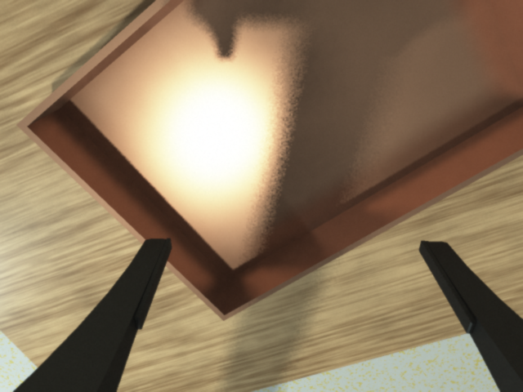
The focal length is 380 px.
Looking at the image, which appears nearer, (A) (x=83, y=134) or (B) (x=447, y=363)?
(A) (x=83, y=134)

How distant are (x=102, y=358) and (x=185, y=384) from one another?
323 mm

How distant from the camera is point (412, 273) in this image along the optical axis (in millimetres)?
308

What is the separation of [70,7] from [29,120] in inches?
2.75

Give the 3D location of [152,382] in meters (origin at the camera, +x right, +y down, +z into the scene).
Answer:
(-0.106, 0.182, 0.366)

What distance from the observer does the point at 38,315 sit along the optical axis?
32.3 centimetres

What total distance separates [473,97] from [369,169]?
0.077 meters

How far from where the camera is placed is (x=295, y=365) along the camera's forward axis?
357 mm

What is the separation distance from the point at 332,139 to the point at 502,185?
0.432 feet

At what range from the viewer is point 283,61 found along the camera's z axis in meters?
0.227

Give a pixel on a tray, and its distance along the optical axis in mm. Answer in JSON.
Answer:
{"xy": [286, 127], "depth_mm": 246}

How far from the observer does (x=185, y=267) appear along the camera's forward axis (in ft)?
0.857

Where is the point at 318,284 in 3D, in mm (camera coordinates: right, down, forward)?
(48, 74, 312)

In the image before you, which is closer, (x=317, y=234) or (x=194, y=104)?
(x=194, y=104)

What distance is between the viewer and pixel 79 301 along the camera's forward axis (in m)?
0.316

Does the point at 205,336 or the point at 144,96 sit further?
the point at 205,336

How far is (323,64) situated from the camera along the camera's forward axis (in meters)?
0.228

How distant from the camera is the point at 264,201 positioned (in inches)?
10.68
